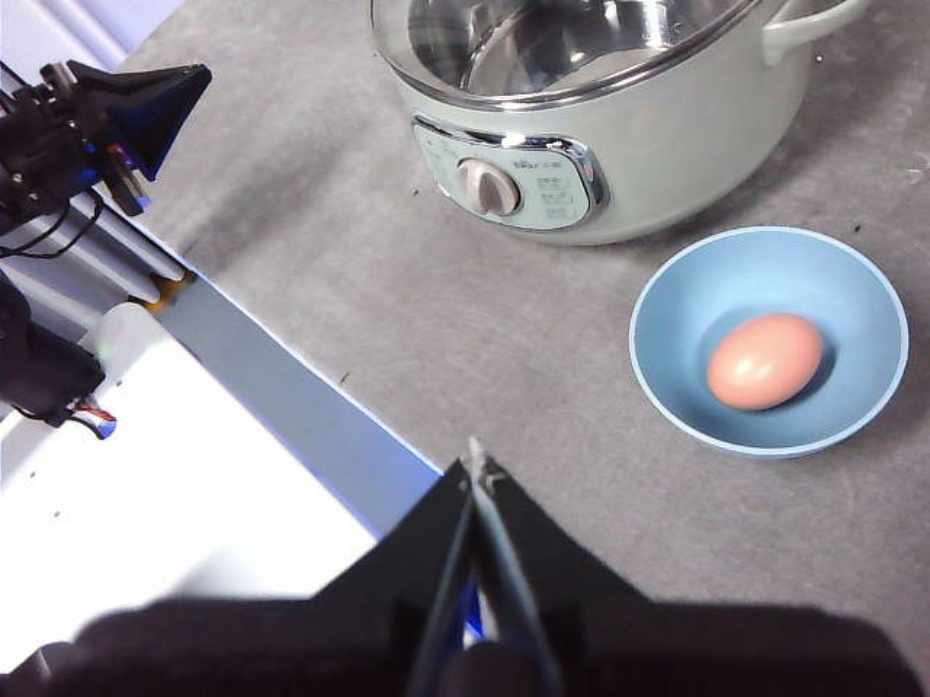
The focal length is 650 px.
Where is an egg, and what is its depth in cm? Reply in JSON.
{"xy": [766, 359], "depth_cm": 32.1}
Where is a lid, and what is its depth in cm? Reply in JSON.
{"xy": [483, 54], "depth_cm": 46.4}
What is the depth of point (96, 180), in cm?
42.7
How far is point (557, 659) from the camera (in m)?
0.068
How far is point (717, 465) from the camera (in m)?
0.343
